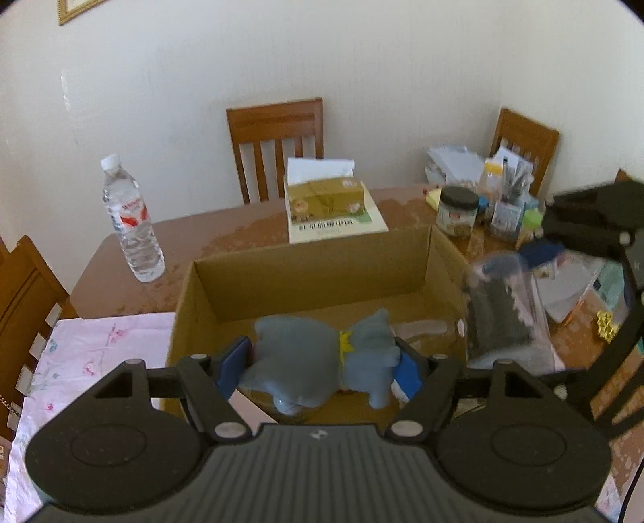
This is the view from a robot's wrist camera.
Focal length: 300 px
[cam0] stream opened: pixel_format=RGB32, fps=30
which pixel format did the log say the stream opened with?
RGB32
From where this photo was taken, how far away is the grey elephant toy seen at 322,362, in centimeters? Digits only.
12.6
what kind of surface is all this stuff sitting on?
a brown dining table
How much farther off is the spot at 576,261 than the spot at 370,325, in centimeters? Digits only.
13.8
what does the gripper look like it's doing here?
it's moving a grey stuffed toy into or out of a cardboard box.
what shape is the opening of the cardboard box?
roughly rectangular
